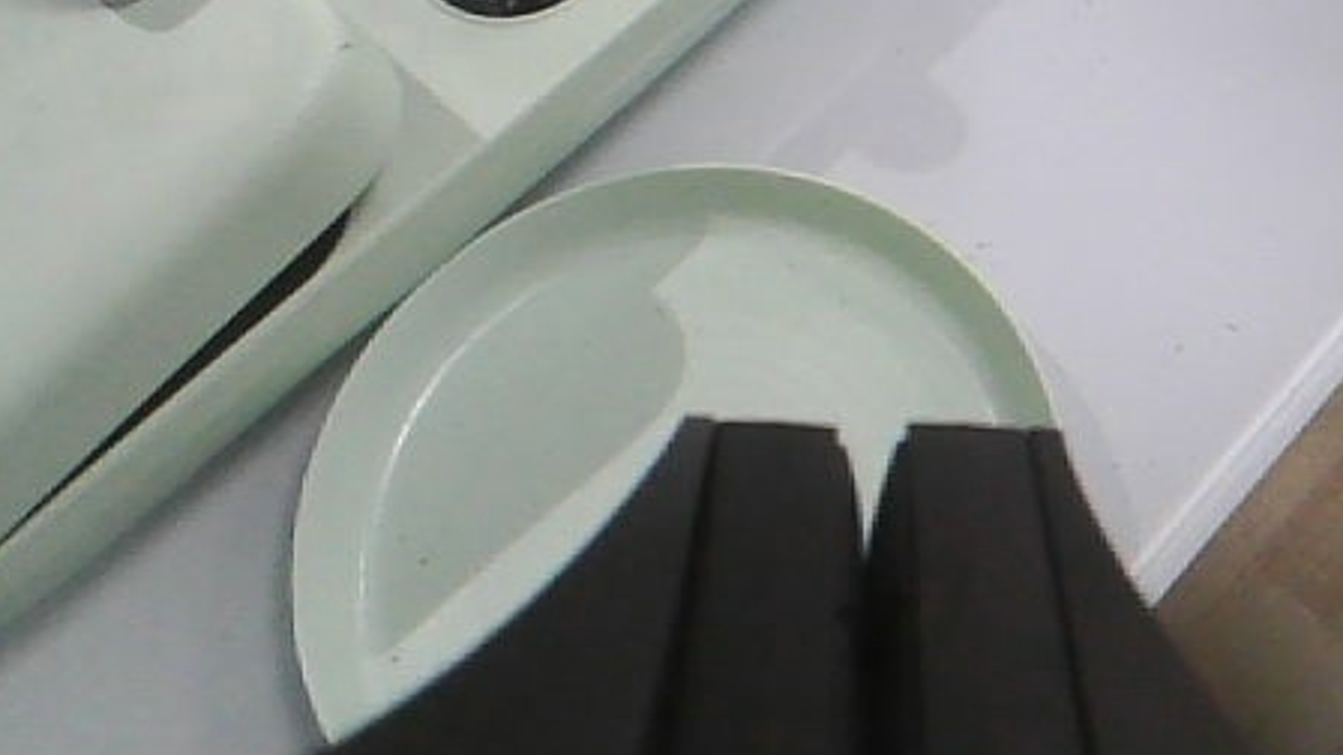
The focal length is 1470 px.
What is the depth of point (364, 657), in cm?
34.6
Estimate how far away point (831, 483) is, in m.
0.106
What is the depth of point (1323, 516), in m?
1.198
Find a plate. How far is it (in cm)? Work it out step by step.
Pixel: (643, 301)
Endpoints: (294, 530), (949, 255)
Size in pixels = sqrt((949 - 294)**2 + (530 - 255)**2) = 710 px
Physical size ~ 17.3 cm
Distance = focal length * physical size / size in pixels = 1470 * 17.3 / 710 = 35.8 cm
